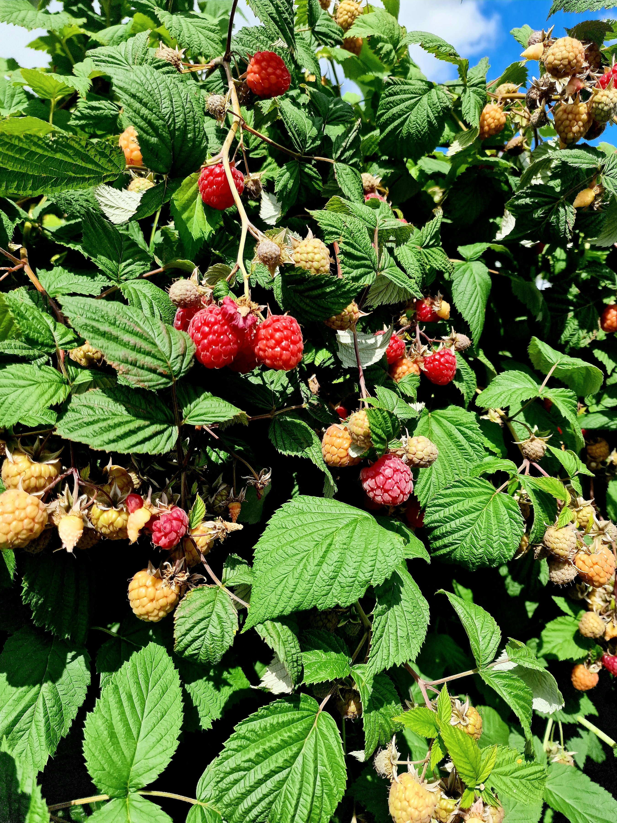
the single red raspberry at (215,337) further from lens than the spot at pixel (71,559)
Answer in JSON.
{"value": false}

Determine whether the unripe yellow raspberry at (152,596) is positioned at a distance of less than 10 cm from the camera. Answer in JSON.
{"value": false}

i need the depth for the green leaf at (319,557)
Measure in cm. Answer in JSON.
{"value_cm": 24.5}

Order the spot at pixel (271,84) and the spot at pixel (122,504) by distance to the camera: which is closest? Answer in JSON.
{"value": "spot at pixel (122,504)"}

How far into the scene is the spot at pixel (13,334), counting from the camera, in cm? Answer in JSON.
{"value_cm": 25.1}

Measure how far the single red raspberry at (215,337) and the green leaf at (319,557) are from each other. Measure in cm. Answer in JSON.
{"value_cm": 9.5}

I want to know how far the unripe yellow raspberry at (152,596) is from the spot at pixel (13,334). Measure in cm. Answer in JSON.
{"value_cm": 11.9}

